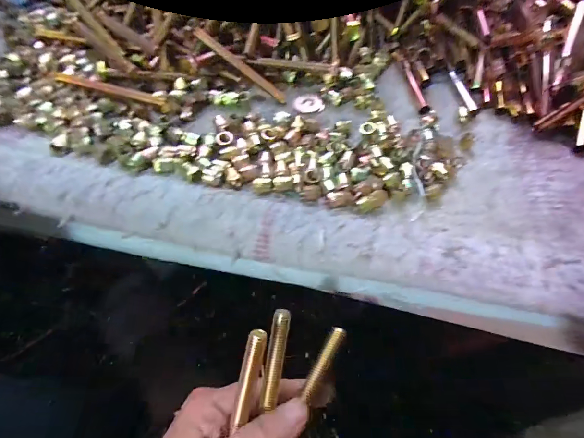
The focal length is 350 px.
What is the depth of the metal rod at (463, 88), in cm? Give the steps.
Endpoints: (450, 71), (474, 110)
Real size ≈ 4.4 cm
Size in pixels = √((474 − 450)² + (110 − 71)²) = 46 px
Depth = focal length × real size / size in pixels = 350 × 4.4 / 46 = 33.5 cm
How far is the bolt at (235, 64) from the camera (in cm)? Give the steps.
Endpoints: (194, 29), (285, 101)
Real size ≈ 10.5 cm
Size in pixels = √((285 − 194)² + (101 − 29)²) = 116 px
Depth = focal length × real size / size in pixels = 350 × 10.5 / 116 = 31.7 cm
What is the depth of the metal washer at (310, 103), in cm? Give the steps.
Endpoints: (293, 107), (323, 100)
Real size ≈ 2.9 cm
Size in pixels = √((323 − 293)² + (107 − 100)²) = 31 px
Depth = focal length × real size / size in pixels = 350 × 2.9 / 31 = 32.7 cm
